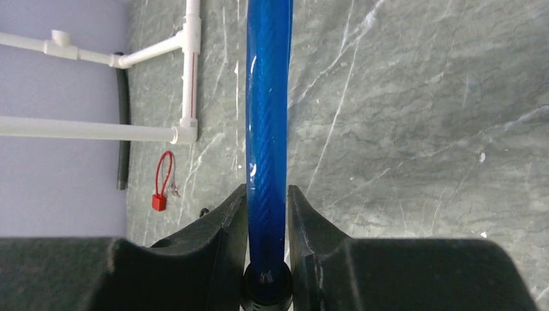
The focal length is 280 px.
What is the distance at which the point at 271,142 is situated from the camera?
0.351ft

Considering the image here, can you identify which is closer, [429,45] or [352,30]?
[429,45]

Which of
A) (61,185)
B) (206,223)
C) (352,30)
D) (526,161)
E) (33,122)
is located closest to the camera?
(206,223)

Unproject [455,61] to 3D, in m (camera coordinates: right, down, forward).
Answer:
(0.164, -0.087, 0.260)

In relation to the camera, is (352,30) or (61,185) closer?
(352,30)

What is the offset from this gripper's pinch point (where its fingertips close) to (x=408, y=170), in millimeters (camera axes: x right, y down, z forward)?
(139, -2, 139)

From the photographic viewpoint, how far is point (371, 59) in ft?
1.032

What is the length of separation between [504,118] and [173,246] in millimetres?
279

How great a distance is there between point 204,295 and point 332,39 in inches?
13.56

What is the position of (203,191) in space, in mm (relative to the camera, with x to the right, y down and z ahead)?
(-146, 72, 540)

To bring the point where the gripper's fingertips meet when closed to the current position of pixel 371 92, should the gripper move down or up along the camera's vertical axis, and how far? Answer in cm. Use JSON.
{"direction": "up", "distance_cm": 8.7}

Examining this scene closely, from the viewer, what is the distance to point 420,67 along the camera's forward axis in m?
0.280

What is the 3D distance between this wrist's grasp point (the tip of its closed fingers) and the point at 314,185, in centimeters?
22.4

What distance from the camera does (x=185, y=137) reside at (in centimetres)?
52.5

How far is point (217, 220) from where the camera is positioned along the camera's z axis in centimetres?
9.3

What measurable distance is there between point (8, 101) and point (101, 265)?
86.8 cm

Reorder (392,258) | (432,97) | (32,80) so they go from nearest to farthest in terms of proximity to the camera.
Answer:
(392,258)
(432,97)
(32,80)

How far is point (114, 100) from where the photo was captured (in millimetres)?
803

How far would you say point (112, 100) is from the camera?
31.39 inches

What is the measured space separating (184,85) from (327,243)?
1.705 feet

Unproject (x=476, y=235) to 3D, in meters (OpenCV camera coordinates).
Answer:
(0.176, 0.073, 0.249)

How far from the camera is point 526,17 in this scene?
227mm

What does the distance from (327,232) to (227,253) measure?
0.030 m

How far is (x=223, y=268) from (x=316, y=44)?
1.118ft

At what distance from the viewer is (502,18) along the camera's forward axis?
237 millimetres

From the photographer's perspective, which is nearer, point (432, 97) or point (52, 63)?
point (432, 97)

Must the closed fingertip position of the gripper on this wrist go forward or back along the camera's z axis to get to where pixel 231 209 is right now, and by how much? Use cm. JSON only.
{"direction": "back", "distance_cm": 4.6}
